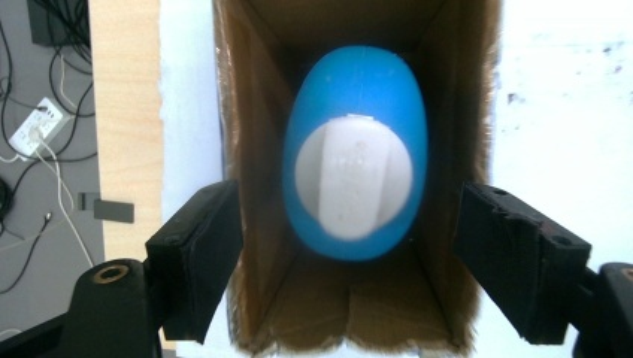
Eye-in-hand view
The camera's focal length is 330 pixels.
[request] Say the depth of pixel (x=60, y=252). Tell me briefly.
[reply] Pixel (x=60, y=252) is at a depth of 109.5 cm.
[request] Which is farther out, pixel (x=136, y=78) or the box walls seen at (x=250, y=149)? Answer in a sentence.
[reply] In this photo, of pixel (x=136, y=78) and the box walls seen at (x=250, y=149), the more distant one is pixel (x=136, y=78).
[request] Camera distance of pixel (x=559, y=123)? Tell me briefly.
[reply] Pixel (x=559, y=123) lies at roughly 25.9 cm from the camera.
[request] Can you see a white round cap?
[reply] yes
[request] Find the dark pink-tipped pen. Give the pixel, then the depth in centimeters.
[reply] I don't see the dark pink-tipped pen anywhere in the frame.
